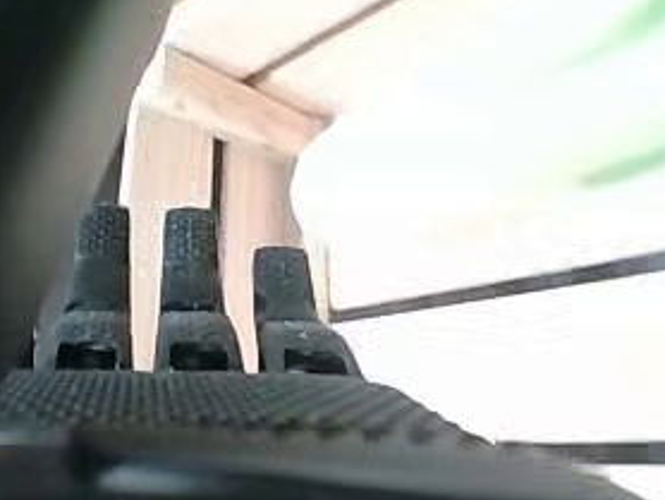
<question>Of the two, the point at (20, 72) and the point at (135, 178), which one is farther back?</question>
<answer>The point at (135, 178)</answer>
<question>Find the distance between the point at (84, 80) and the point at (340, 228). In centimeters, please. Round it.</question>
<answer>40 centimetres</answer>
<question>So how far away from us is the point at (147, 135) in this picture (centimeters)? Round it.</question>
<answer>42 centimetres</answer>
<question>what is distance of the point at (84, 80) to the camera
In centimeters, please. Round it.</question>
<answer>6 centimetres</answer>
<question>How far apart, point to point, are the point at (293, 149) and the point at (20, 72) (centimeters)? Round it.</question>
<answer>44 centimetres</answer>
